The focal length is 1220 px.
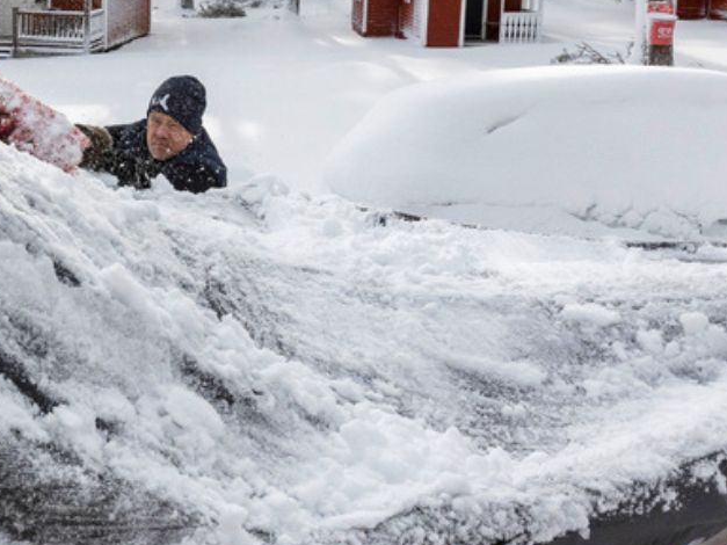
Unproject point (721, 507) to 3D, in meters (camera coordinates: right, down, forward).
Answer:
(0.60, 0.39, 2.14)

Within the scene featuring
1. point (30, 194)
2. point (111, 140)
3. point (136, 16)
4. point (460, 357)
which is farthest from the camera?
point (136, 16)

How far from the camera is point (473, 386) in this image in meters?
2.27

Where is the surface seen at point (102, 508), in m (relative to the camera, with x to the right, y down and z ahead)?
(-0.34, 0.31, 1.59)

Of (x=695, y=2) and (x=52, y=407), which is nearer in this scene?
(x=52, y=407)

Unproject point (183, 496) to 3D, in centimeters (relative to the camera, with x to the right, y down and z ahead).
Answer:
(-25, 31, 166)

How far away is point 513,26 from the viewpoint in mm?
29187

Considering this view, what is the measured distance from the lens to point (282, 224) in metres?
3.39

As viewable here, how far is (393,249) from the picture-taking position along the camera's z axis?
10.1ft

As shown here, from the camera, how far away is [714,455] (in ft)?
7.09

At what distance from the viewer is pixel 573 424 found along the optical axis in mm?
2214

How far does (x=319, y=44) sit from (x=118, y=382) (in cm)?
2625

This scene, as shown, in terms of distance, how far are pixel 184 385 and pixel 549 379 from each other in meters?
0.78

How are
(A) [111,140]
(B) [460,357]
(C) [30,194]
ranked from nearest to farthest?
(C) [30,194], (B) [460,357], (A) [111,140]

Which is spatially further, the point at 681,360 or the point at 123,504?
the point at 681,360

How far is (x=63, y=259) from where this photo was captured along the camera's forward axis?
6.08 feet

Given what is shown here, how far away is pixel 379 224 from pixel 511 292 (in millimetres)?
914

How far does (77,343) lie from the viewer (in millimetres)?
1769

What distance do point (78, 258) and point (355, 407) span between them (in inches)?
20.9

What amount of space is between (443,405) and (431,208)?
6.14 meters

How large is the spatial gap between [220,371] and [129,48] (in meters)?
27.0

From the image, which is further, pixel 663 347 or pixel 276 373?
pixel 663 347

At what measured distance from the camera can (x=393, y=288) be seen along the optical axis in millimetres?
2626
